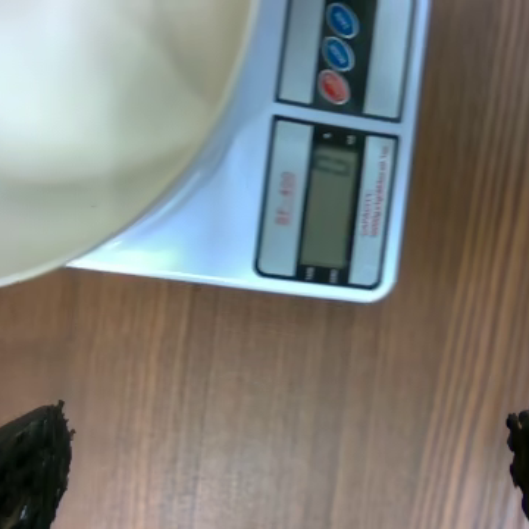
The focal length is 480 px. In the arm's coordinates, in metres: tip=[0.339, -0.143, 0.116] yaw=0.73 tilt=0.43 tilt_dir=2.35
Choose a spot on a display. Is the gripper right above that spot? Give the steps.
Display: pixel (325, 241)
Spot straight below the gripper: (306, 332)
Gap right in the image ~ 0.008 m
Gap up in the image ~ 0.041 m
Image right, in the arm's axes = (cos(yaw), sin(yaw)) = (cos(0.73), sin(0.73)) = (0.745, 0.667)
Image up, in the arm's axes = (-sin(yaw), cos(yaw)) = (-0.667, 0.745)
Move = gap right * image right + gap up * image up = 0.008 * (0.745, 0.667) + 0.041 * (-0.667, 0.745) = (-0.021, 0.036) m
Goal = tip + move = (0.339, -0.143) + (-0.021, 0.036) = (0.318, -0.107) m
Length of the move = sqrt((-0.021)**2 + 0.036**2) = 0.042 m
Lined up (within 0.02 m)? 0.042 >= 0.02, so no
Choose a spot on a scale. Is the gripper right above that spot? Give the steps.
Scale: pixel (279, 219)
Spot straight below the gripper: (306, 332)
Gap right in the image ~ -0.011 m
Gap up in the image ~ 0.050 m
Image right, in the arm's axes = (cos(yaw), sin(yaw)) = (cos(0.73), sin(0.73)) = (0.745, 0.667)
Image up, in the arm's axes = (-sin(yaw), cos(yaw)) = (-0.667, 0.745)
Move = gap right * image right + gap up * image up = -0.011 * (0.745, 0.667) + 0.050 * (-0.667, 0.745) = (-0.042, 0.030) m
Goal = tip + move = (0.339, -0.143) + (-0.042, 0.030) = (0.297, -0.113) m
Length of the move = sqrt((-0.042)**2 + 0.030**2) = 0.052 m
Lined up (within 0.02 m)? 0.052 >= 0.02, so no
